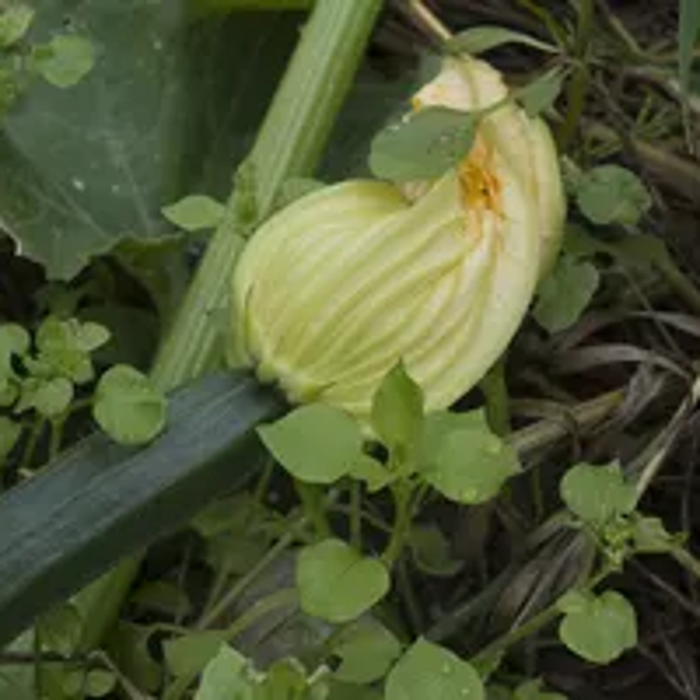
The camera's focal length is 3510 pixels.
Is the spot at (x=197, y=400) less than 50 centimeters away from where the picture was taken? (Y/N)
N
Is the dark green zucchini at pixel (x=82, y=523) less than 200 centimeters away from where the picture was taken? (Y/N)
Y
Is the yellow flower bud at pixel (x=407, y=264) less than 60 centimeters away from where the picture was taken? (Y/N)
N
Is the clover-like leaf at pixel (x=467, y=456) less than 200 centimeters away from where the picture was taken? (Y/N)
Y
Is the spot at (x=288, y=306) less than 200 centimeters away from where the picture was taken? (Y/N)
Y
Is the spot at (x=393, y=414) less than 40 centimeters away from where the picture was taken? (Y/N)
N
